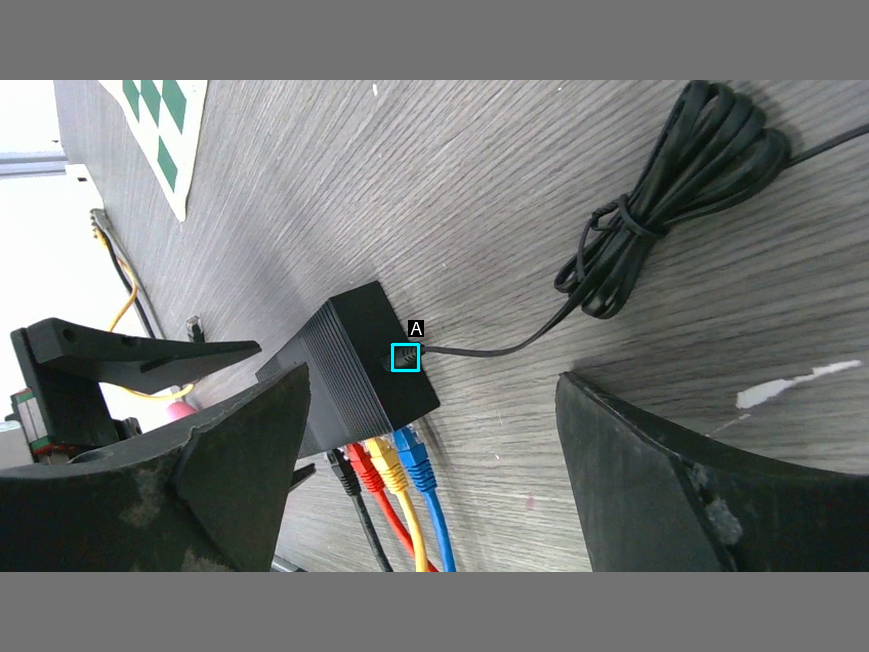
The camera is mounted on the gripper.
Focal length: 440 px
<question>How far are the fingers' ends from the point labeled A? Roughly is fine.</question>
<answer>approximately 4 cm</answer>
